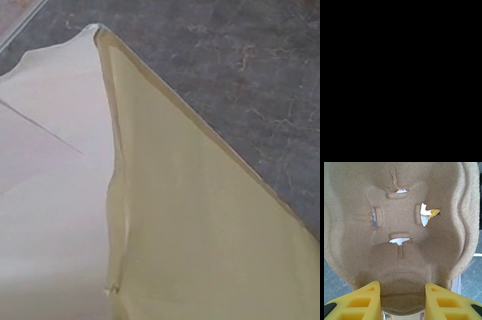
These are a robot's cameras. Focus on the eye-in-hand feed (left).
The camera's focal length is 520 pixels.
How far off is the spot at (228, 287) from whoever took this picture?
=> About 13.6 cm
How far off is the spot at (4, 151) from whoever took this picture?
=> About 16.4 cm
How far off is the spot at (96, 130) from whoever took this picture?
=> About 15.5 cm
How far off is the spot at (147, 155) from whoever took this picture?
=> About 12.1 cm
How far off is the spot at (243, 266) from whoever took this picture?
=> About 15.2 cm
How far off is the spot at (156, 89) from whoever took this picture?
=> About 13.8 cm
